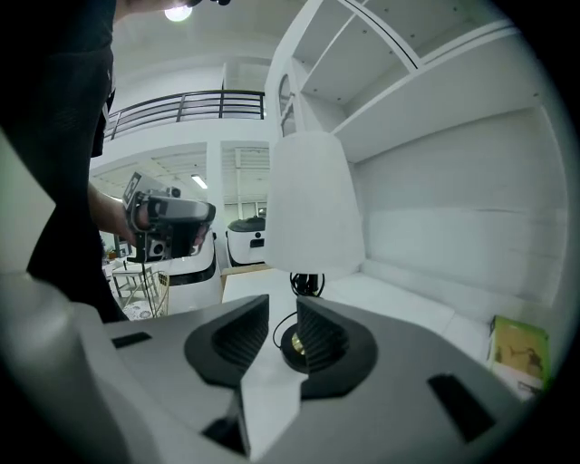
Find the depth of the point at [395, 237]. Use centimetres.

45.6 cm

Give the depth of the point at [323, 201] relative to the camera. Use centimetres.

15.1 cm

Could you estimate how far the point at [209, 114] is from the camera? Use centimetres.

218.4 cm

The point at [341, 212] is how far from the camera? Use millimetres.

155 mm

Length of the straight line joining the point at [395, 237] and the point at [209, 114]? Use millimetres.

3746 mm

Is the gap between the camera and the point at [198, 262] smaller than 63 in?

yes

